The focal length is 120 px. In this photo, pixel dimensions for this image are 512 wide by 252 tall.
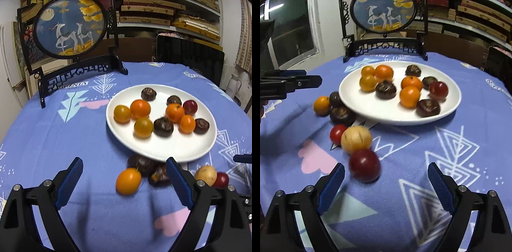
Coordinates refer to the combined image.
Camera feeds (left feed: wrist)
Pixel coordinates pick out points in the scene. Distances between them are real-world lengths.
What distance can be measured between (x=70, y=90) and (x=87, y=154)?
0.982 ft

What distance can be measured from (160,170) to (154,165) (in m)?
0.013

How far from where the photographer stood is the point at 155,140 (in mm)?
226

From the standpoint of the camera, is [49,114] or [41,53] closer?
[49,114]

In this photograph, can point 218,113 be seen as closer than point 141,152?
No

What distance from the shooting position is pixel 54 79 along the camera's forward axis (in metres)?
0.385

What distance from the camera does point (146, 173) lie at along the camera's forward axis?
16.5 cm

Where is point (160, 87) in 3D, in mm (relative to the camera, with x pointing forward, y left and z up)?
(337, -105, 117)

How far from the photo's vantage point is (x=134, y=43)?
3.238 ft

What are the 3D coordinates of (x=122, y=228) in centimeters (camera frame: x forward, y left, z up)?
(11.9, 0.4, -14.2)

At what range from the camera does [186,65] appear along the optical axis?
41.95 inches

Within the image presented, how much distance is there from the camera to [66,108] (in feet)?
1.066

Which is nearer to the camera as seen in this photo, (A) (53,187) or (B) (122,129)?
(A) (53,187)

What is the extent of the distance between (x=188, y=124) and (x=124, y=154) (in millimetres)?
140

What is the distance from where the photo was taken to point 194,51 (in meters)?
0.949

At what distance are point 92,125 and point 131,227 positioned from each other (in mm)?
222

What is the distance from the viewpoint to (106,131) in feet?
0.832
